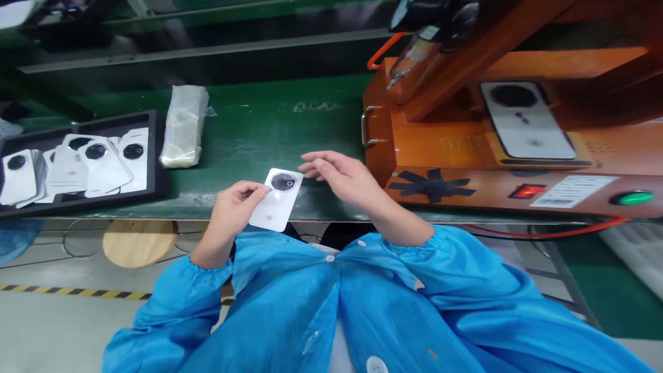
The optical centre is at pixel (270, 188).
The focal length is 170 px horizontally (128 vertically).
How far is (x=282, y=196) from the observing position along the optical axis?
1.129ft

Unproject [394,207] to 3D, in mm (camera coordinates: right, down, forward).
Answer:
(160, 33, 215)

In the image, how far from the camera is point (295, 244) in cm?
40.7

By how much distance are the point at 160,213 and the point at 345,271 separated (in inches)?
15.64

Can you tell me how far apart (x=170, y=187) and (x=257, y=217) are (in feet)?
0.73

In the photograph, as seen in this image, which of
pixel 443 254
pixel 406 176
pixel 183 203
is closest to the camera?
pixel 443 254

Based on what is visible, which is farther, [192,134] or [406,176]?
[192,134]

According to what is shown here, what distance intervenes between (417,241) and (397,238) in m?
0.02

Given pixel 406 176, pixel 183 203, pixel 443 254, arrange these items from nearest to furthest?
pixel 443 254
pixel 406 176
pixel 183 203

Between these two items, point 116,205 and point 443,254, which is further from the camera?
point 116,205

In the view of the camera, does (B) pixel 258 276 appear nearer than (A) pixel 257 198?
No

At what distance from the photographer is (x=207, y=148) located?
406 millimetres

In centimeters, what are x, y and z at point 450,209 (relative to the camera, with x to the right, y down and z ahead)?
(34.4, 5.4, 31.8)

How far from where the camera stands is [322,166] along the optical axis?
247mm

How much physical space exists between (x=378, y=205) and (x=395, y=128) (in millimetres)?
171

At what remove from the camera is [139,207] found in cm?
37.7

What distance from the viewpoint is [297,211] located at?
34.0cm

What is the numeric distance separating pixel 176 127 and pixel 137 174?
0.17m

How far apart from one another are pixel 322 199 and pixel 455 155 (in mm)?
214

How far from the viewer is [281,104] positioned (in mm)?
428

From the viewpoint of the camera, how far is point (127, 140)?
39.4 centimetres

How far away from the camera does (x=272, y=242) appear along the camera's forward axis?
1.454 feet

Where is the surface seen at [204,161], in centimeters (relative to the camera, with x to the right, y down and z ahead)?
(-15.7, -8.6, 39.1)
